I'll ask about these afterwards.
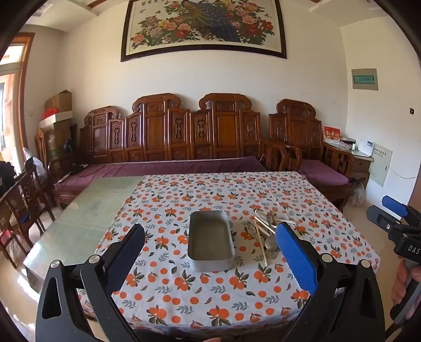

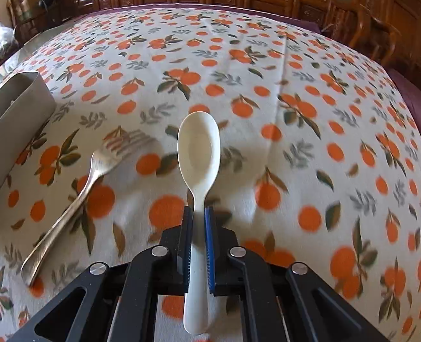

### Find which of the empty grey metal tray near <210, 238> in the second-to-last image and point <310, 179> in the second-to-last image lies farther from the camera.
point <310, 179> in the second-to-last image

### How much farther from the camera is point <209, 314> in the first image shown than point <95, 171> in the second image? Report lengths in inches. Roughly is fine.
5 inches

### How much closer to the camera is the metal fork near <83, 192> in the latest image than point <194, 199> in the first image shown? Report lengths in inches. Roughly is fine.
23 inches

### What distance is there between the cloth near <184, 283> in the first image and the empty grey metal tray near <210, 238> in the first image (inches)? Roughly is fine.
7 inches

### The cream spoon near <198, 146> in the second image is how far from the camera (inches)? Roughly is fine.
6 inches

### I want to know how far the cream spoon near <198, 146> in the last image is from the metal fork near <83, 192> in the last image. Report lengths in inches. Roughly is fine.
4 inches

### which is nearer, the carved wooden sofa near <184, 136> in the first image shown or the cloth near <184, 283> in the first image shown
the cloth

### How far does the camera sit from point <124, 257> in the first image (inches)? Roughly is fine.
3 inches

